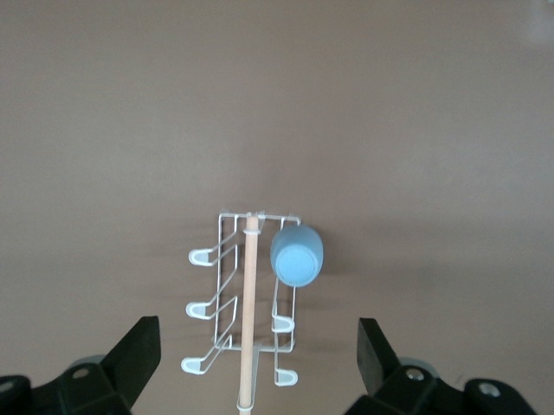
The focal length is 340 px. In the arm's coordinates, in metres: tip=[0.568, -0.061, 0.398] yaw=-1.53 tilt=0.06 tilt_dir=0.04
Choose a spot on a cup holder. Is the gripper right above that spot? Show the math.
Cup holder: at (251, 328)
Spot straight below the gripper: (272, 255)
Gap right in the image: about -0.025 m
Gap up in the image: about -0.084 m
Image right, in the arm's axes = (cos(yaw), sin(yaw)) = (cos(-1.53), sin(-1.53)) = (0.041, -0.999)
Image up, in the arm's axes = (-sin(yaw), cos(yaw)) = (0.999, 0.041)
Move = gap right * image right + gap up * image up = -0.025 * (0.041, -0.999) + (-0.084) * (0.999, 0.041) = (-0.085, 0.022) m
Target = tip + move = (0.568, -0.061) + (-0.085, 0.022) = (0.483, -0.039) m
Distance to move = sqrt((-0.085)^2 + 0.022^2) = 0.088 m
Lined up (within 0.02 m)? 0.088 >= 0.02, so no
